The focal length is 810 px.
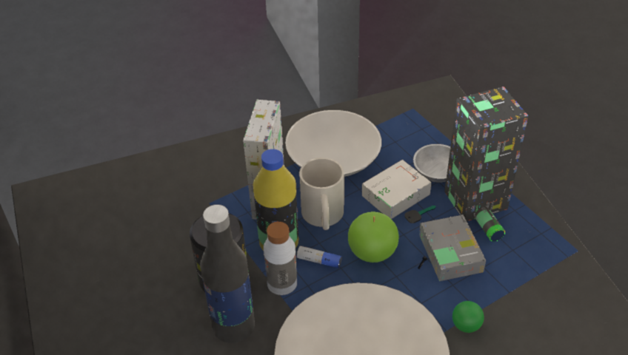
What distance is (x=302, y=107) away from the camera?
2.768 m

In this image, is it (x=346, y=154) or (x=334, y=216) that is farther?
(x=346, y=154)

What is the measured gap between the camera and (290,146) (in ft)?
4.440

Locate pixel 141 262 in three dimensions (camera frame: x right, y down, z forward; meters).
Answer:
(-0.259, 0.128, 1.220)

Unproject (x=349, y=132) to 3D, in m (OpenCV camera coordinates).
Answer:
(0.061, -0.077, 1.397)

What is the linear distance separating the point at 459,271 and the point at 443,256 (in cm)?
3.2

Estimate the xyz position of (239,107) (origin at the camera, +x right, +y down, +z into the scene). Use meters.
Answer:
(-0.255, -0.240, 2.775)

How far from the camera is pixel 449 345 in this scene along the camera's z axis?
1.105 meters

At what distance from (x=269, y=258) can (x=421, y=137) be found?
0.418 metres

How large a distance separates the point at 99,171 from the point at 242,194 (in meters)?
0.251

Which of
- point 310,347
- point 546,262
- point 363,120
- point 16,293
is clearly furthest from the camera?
point 363,120

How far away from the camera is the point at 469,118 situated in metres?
1.149

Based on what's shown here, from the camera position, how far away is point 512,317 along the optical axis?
3.725 ft

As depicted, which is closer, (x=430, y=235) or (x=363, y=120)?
(x=430, y=235)

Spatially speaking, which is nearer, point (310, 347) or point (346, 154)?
point (310, 347)

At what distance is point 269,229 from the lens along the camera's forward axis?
110.4 cm

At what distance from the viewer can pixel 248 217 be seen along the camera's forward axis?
1.280m

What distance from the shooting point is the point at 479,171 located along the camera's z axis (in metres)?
1.188

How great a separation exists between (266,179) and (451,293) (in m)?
0.313

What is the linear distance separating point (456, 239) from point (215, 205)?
0.401 meters

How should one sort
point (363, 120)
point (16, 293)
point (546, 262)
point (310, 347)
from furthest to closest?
1. point (363, 120)
2. point (16, 293)
3. point (546, 262)
4. point (310, 347)

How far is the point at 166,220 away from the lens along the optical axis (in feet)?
4.198

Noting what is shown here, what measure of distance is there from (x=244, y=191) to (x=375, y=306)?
312 millimetres
